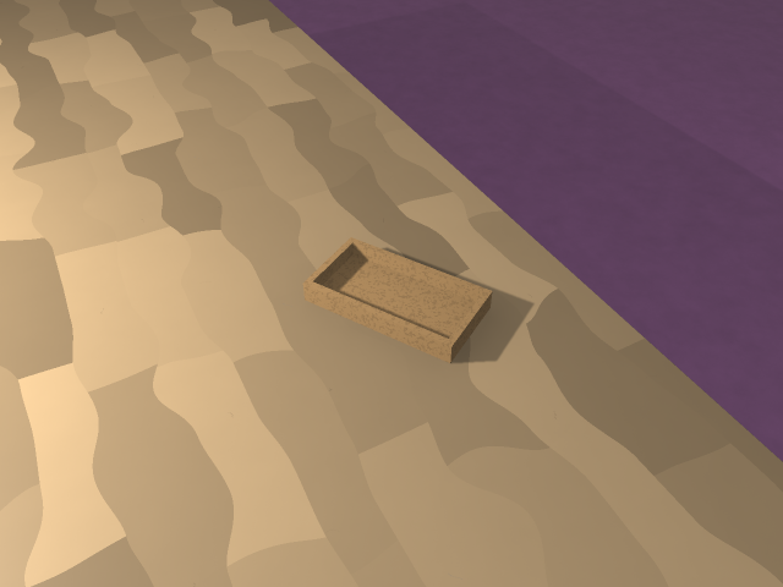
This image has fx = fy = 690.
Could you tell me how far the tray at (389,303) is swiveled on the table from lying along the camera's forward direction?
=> 59°
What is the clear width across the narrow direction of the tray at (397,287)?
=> 6 cm
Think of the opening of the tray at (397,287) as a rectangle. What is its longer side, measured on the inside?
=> 13 cm
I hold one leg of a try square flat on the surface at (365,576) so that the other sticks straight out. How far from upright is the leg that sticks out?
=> 0°
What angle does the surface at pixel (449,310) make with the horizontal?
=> 0°
